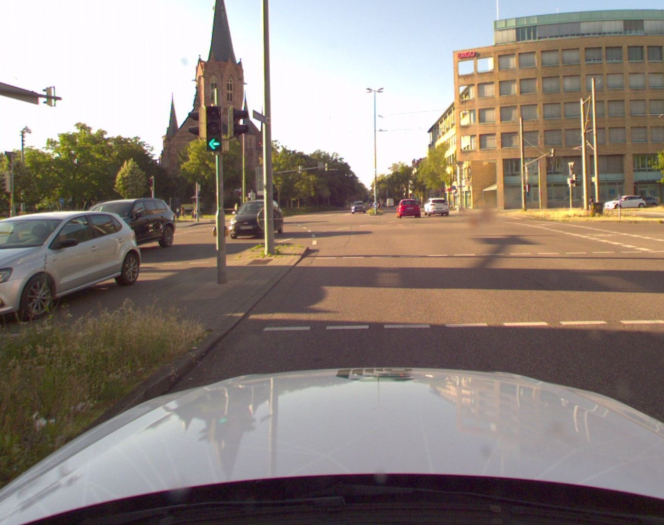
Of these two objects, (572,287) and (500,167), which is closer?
(572,287)

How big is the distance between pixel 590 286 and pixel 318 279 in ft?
15.2

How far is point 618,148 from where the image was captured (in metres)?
55.7

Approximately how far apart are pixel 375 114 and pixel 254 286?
47.7 metres

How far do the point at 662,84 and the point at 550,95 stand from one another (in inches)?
572

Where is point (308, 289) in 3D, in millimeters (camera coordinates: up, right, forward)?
(-406, -356, 7958)

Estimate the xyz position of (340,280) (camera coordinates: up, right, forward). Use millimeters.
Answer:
(-306, 189, 8574)

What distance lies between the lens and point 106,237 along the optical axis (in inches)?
336

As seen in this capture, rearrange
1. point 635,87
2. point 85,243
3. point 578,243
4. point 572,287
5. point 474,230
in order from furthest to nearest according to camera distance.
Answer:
1. point 635,87
2. point 474,230
3. point 578,243
4. point 85,243
5. point 572,287

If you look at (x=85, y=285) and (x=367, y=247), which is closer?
(x=85, y=285)

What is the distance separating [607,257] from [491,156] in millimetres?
54118

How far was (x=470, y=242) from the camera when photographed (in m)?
14.1

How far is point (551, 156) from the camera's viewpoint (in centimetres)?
5813

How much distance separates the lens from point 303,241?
16.7 meters

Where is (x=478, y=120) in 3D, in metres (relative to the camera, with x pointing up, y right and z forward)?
(19.15, 20.31, 60.41)

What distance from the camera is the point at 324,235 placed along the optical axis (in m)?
19.2

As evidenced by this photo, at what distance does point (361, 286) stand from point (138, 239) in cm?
477

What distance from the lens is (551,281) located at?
782 cm

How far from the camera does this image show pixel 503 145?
59.6m

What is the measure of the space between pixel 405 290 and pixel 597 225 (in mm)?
15313

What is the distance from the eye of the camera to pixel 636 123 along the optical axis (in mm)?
55137

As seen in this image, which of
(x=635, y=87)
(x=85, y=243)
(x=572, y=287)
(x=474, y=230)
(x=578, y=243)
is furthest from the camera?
(x=635, y=87)
